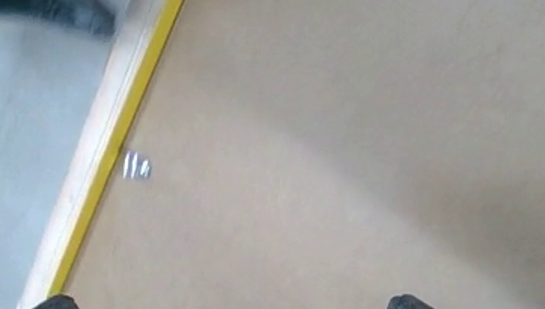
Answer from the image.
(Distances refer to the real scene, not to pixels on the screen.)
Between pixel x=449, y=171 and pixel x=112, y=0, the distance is 0.143m.
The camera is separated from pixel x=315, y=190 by 0.210m.
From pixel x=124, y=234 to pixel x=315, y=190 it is 0.093m.
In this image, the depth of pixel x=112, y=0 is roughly 0.253m.
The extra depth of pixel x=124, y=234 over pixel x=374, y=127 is 0.065m.
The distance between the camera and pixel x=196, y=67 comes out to 0.233m.
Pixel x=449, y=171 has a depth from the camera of 0.186m.
